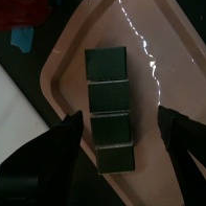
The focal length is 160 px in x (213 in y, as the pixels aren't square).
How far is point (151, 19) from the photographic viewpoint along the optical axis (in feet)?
0.550

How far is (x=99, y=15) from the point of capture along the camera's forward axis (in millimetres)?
172

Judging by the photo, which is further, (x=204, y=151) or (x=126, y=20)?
(x=126, y=20)

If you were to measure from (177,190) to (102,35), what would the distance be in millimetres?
163

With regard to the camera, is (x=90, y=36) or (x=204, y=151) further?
(x=90, y=36)

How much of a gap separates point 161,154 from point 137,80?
0.071 metres

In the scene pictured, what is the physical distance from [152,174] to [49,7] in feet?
0.577

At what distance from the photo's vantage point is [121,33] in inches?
6.84

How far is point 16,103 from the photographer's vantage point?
0.200m

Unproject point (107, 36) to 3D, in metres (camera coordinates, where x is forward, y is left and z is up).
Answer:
(0.176, -0.005, 0.054)

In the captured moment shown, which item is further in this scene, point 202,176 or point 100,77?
point 100,77

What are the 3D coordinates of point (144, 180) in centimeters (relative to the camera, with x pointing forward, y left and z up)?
(19.6, -5.0, -7.0)

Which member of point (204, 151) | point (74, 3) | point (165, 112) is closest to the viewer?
point (204, 151)

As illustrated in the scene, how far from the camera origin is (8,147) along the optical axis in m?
0.209

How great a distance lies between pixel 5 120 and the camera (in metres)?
0.205

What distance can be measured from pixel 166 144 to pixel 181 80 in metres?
0.072

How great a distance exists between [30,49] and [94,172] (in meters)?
0.131

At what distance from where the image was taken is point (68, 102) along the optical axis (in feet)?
0.631

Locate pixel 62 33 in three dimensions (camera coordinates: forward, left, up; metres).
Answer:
(0.176, 0.043, 0.055)

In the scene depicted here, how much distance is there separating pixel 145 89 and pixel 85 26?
83mm

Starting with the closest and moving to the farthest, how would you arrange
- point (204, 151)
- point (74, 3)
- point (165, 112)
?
point (204, 151)
point (165, 112)
point (74, 3)

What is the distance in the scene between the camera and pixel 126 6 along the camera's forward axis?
0.555 feet

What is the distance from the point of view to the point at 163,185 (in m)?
0.194
